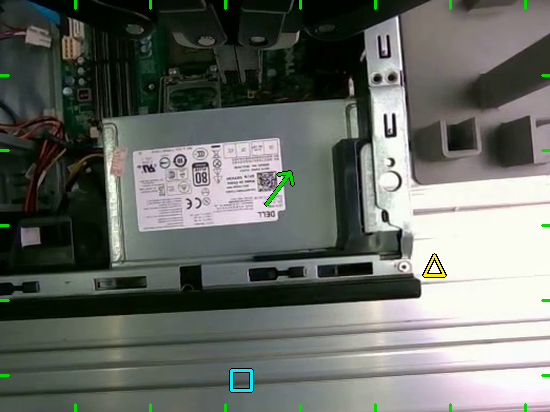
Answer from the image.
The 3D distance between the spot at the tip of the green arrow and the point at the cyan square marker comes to 23.7 centimeters.
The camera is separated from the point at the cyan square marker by 37.2 centimeters.
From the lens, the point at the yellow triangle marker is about 37.4 centimeters away.
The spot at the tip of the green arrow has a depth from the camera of 21.5 centimeters.
